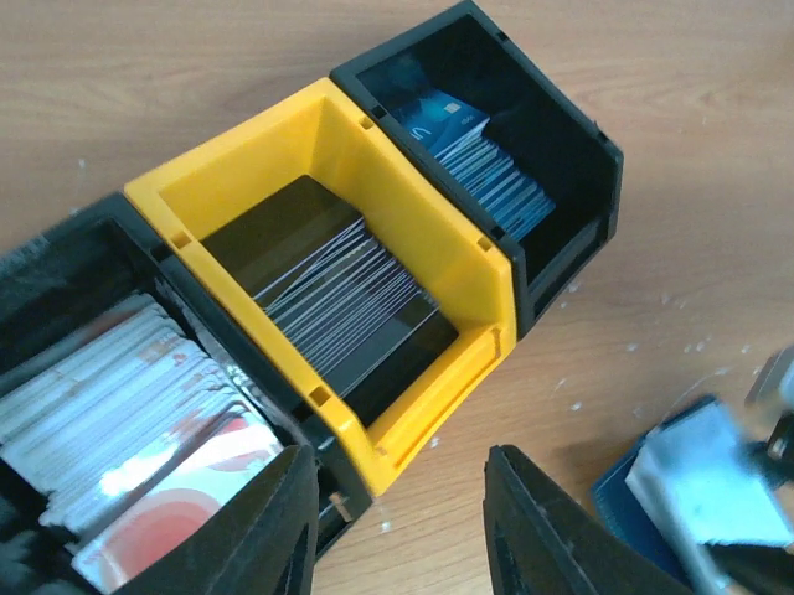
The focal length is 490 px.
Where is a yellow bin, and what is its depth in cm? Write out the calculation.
Pixel: (315, 135)
Opposite edges: (234, 128), (461, 402)
Size in the image = √((461 - 234)² + (402 - 128)²) = 356 px
True size ≈ 18.3 cm
Depth = focal length · true size / size in the image = 490 · 18.3 / 356 = 25.2 cm
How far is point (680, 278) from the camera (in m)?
0.387
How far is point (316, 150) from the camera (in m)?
0.291
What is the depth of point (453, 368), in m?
0.260
